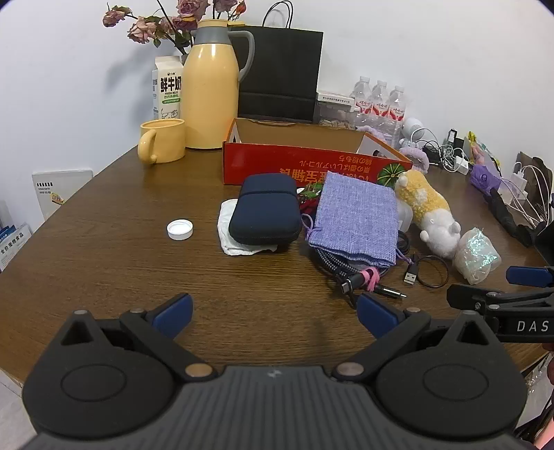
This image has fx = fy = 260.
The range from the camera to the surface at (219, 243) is 0.279 m.
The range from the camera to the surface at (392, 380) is 0.052 m.
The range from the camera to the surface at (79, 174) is 0.818 m.
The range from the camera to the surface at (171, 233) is 0.269 m.
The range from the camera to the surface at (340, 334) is 0.194 m.
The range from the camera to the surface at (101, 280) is 0.209 m.
